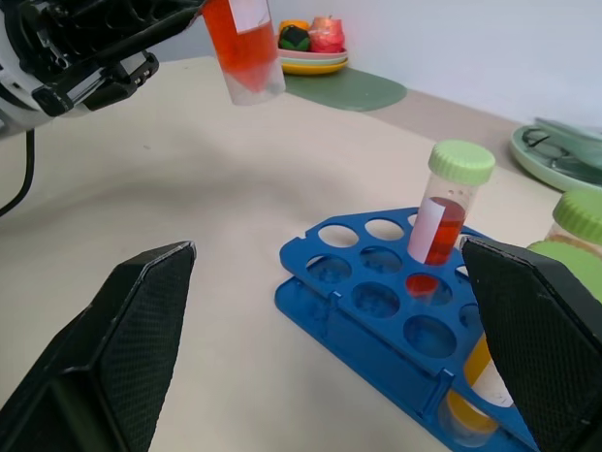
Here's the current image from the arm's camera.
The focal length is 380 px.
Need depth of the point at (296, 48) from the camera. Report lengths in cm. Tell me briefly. That's 69.2 centimetres.
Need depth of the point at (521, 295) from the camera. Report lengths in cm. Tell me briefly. That's 7.6 centimetres.
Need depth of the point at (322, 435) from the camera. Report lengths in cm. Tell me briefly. That's 19.9 centimetres.
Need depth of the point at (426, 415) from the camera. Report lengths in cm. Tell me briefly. That's 20.3 centimetres.
